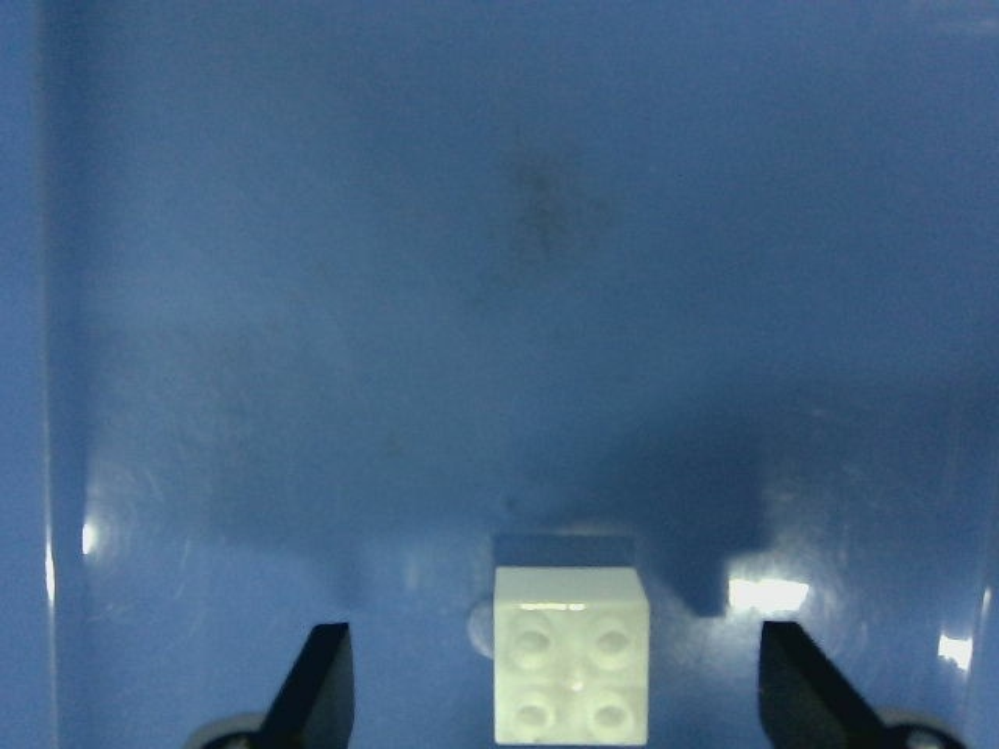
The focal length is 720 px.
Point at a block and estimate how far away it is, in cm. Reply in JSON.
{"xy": [570, 624], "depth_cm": 15.2}
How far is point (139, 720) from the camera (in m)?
0.18
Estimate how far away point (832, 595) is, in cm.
16.9
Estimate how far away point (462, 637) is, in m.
0.17
